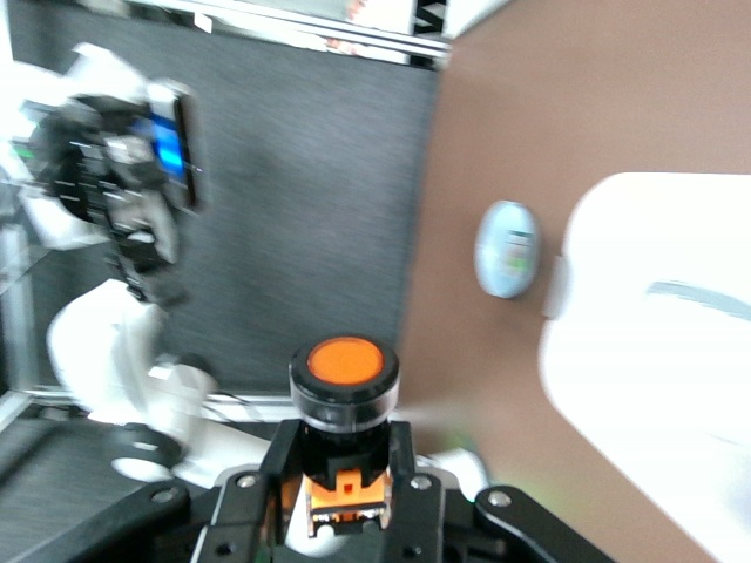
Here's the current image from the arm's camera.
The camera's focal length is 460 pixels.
Prompt: Looking at the orange switch, how wide is it (cm)?
Response: 2.4 cm

